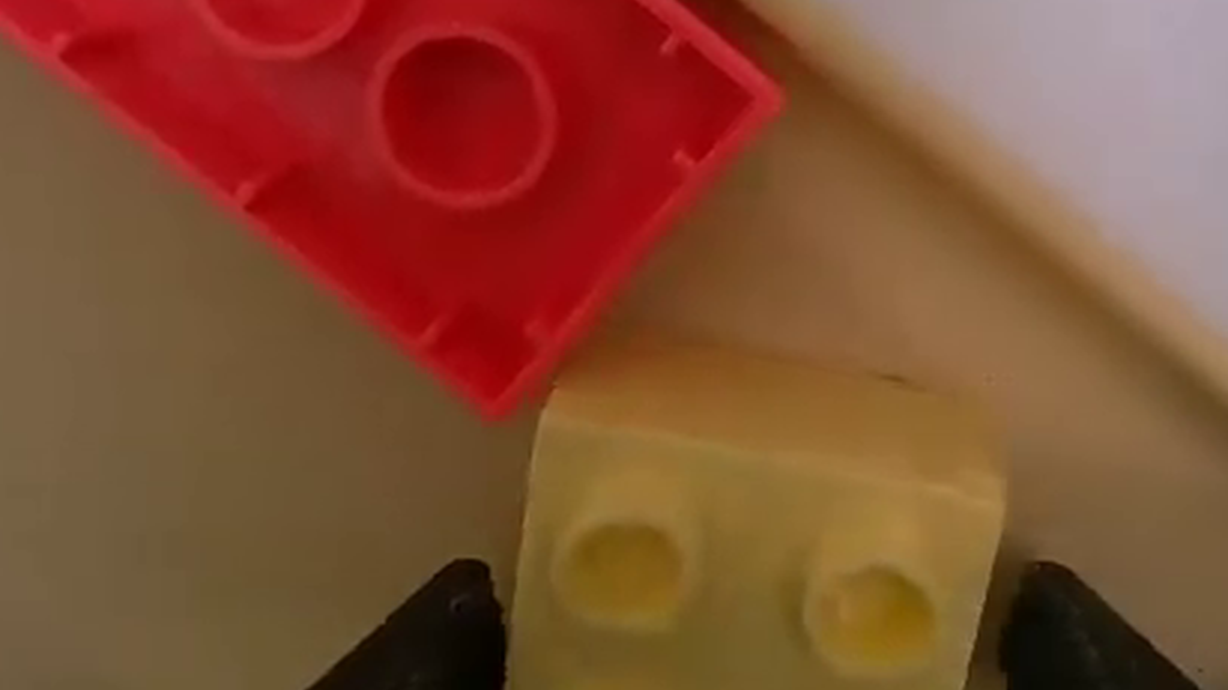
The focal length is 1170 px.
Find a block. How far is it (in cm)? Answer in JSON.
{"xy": [763, 536], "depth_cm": 7.9}
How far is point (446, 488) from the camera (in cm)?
10.2
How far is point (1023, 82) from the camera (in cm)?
9.5
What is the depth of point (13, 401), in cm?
10.3
